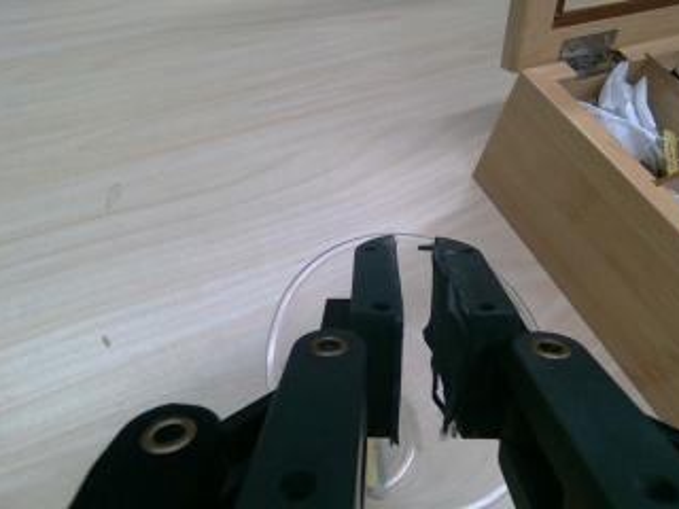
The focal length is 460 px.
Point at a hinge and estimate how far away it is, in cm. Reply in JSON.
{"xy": [586, 51], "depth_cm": 23.2}
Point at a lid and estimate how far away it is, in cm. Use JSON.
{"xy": [546, 22], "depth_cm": 21.1}
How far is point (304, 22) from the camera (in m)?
0.344
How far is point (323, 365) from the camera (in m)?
0.068
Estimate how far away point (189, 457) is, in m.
0.055
